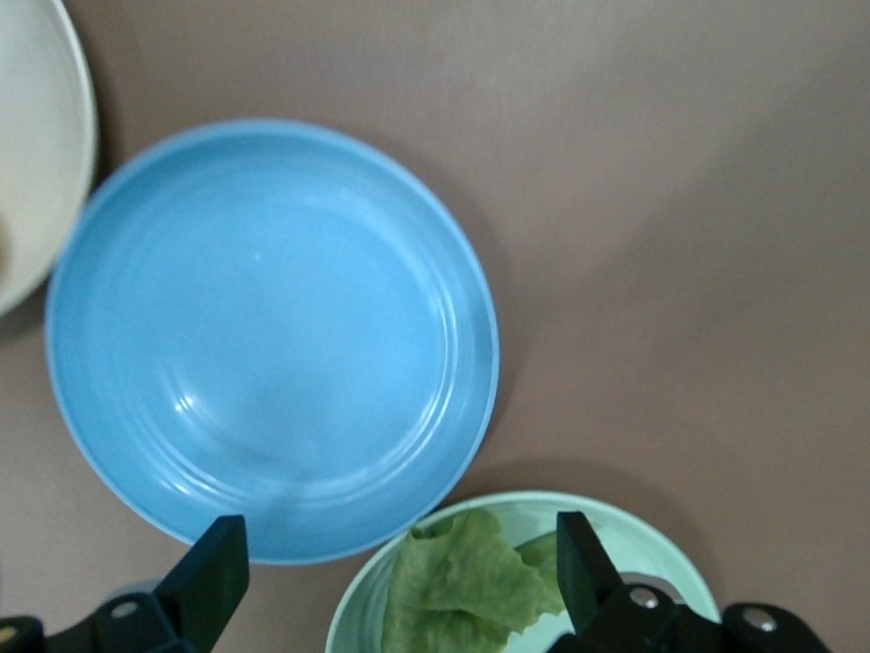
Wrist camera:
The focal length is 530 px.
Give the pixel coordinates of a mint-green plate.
(653,546)
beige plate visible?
yes
